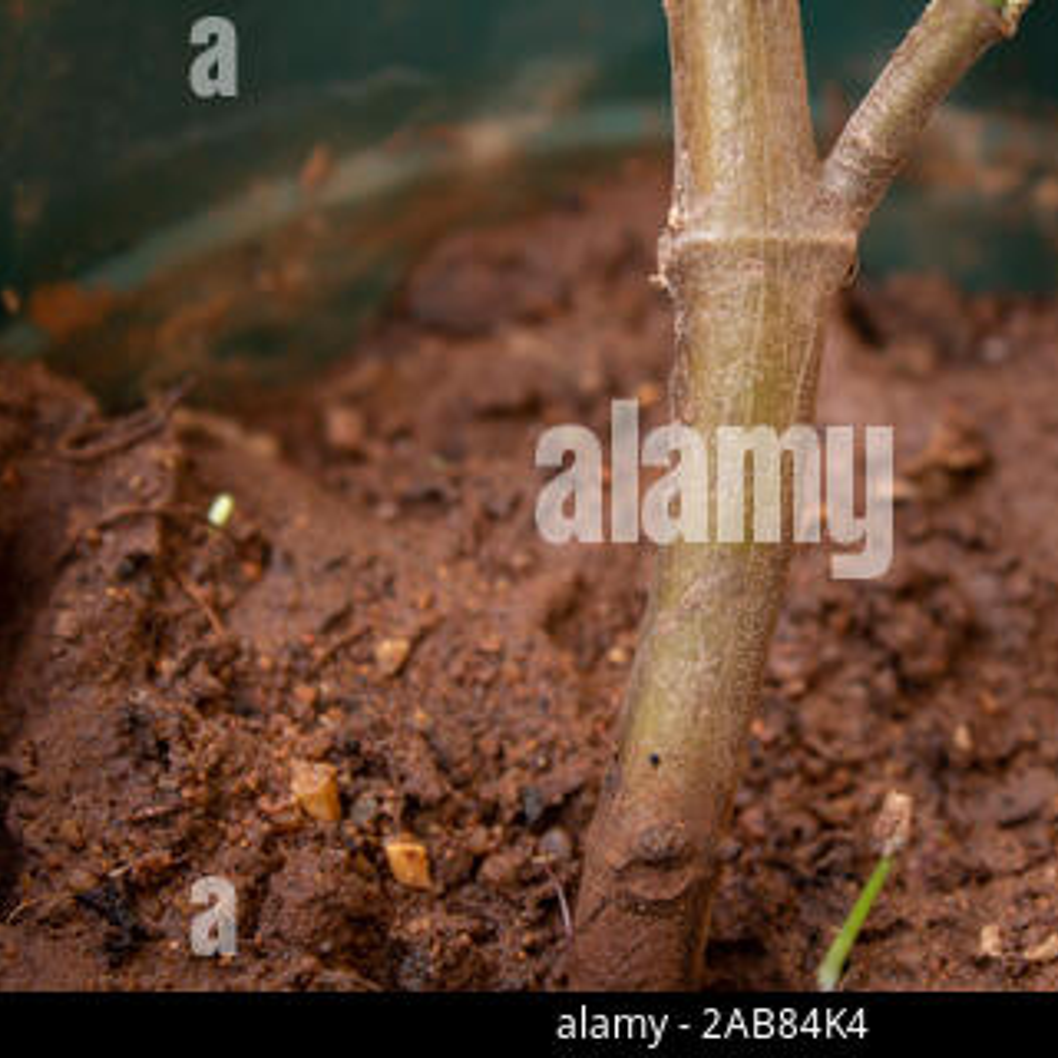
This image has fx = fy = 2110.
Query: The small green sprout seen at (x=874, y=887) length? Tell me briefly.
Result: The longest side of the small green sprout seen at (x=874, y=887) is approximately 25 millimetres.
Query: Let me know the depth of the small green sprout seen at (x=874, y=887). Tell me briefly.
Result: Along the camera's viewing axis, the small green sprout seen at (x=874, y=887) is 243 millimetres out.
